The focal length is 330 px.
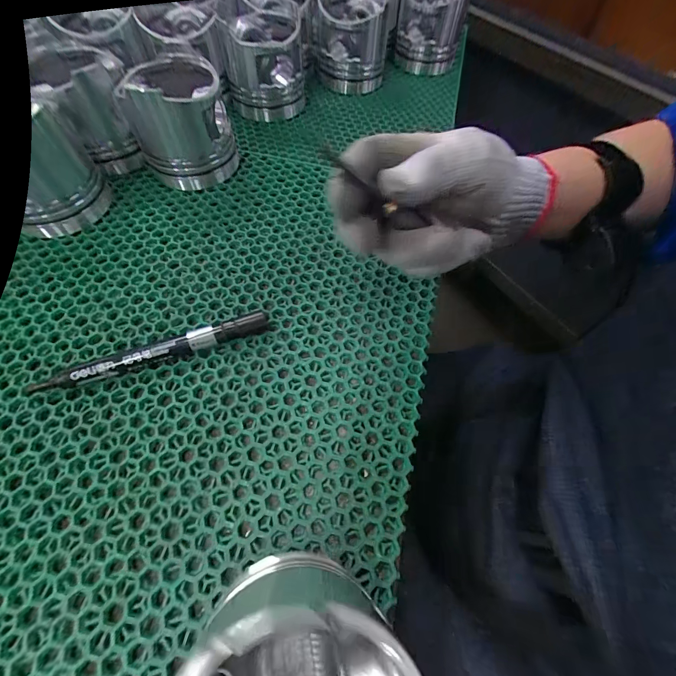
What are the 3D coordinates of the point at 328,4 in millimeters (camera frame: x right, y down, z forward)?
(-11, -365, 362)

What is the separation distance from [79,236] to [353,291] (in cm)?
25.3

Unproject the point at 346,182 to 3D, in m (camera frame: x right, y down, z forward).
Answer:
(0.004, -0.076, 0.161)

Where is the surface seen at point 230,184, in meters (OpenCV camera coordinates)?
(-0.110, -0.157, 0.338)

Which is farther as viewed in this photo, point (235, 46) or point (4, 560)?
point (235, 46)

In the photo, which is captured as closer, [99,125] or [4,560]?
[4,560]

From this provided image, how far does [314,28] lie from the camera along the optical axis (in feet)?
1.32

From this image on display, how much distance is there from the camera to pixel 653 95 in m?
0.97

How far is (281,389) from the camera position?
0.24 metres

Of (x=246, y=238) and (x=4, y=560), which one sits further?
(x=246, y=238)

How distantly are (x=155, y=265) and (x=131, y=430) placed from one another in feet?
0.47

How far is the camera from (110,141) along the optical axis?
0.33 m

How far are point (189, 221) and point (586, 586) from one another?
39.8 cm

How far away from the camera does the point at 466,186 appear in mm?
179

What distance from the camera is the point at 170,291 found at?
0.28 metres

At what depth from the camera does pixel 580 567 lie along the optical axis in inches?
7.50

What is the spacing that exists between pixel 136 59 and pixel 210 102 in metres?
0.17

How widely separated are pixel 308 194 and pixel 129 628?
0.35 metres

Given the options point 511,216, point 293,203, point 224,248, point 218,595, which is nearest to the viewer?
point 218,595

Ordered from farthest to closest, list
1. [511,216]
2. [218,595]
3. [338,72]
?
[338,72] → [511,216] → [218,595]

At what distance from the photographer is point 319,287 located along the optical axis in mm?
285

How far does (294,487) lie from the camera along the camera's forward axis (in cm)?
21.0

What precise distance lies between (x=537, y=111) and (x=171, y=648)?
1256 mm
